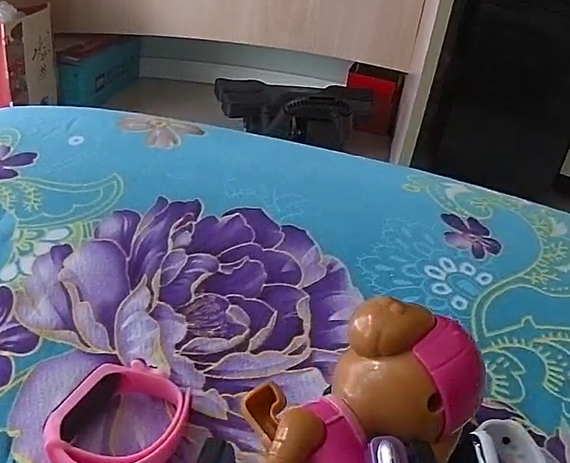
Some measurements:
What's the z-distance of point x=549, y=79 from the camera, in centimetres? 108.6 centimetres
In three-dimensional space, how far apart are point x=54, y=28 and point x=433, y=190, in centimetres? 151.1 centimetres
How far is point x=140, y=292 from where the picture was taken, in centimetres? 27.2 centimetres
